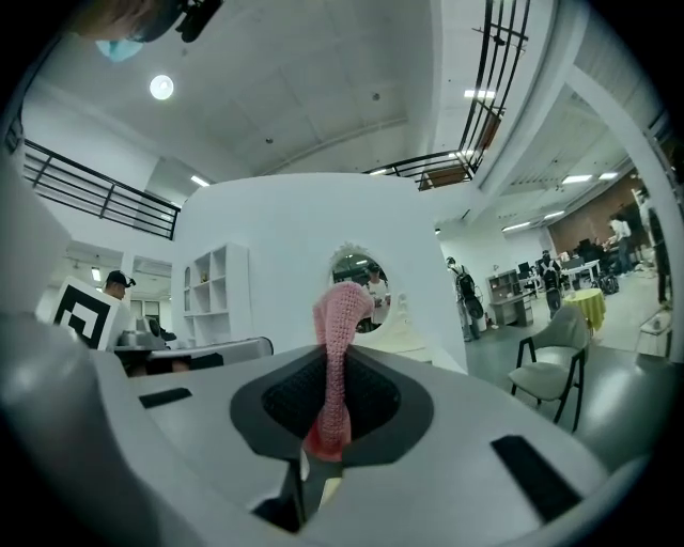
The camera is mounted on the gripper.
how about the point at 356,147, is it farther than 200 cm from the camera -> yes
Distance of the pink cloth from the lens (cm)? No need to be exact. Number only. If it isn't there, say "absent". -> 10
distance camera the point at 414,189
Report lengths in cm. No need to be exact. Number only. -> 115
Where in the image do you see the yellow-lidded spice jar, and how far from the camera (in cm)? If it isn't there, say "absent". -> absent
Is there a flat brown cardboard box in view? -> no
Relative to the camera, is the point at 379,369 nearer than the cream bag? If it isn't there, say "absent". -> absent
